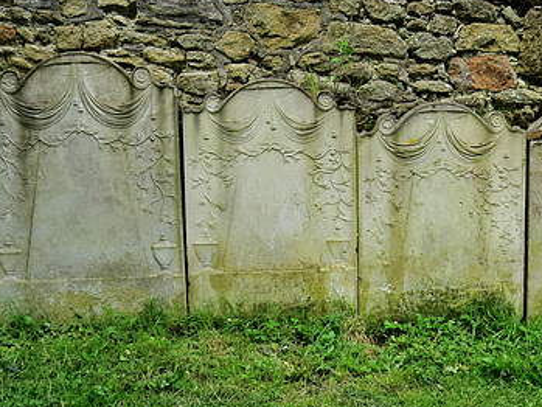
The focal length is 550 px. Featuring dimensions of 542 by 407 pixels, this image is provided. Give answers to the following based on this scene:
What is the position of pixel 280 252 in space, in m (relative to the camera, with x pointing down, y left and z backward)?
(0.32, -0.06, -3.53)

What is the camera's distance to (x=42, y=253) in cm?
341

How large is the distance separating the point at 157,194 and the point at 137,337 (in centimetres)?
89

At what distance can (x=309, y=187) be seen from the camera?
3541mm

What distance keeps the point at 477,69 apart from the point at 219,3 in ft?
6.74

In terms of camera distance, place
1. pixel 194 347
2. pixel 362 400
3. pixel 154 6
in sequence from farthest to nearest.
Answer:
pixel 154 6
pixel 194 347
pixel 362 400

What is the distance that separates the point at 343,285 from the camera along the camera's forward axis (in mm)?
3543

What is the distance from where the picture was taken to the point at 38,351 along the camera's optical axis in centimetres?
291

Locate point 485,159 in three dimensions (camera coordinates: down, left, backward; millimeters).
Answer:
(-289, -1401, -3568)

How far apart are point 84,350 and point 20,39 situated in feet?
7.55

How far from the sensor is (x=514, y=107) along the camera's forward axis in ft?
14.1

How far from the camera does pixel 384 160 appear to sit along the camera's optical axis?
11.7 ft

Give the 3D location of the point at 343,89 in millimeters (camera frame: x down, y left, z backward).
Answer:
(-875, -560, -4199)

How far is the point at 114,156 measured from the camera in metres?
3.44

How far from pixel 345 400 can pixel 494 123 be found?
207cm

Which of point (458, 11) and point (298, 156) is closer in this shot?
point (298, 156)

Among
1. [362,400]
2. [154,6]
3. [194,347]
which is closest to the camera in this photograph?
[362,400]

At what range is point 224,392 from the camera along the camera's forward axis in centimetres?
263

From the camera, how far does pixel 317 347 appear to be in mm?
3107

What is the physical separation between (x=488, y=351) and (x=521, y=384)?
38 centimetres

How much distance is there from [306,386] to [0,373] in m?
1.53

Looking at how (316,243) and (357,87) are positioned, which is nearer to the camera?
(316,243)

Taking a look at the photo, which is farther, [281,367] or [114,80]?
[114,80]
